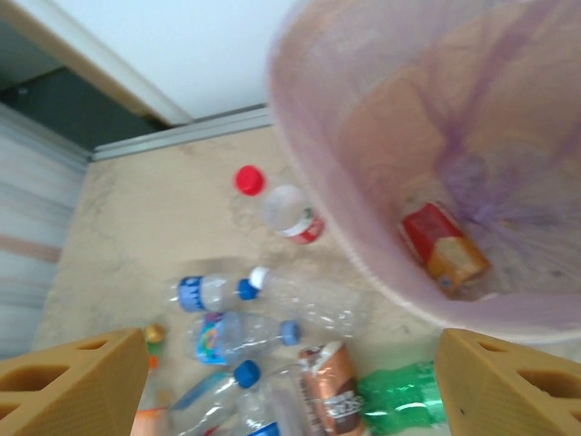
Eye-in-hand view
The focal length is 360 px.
Which side of the white-labelled bottle at pixel [313, 299] is the inner side, facing the green bottle at pixel [402, 399], in the image, right or left?
Right
Which object has less sideways clearance from the picture's right border, the green bottle at pixel [402, 399] or the white-labelled bottle at pixel [313, 299]?
The green bottle
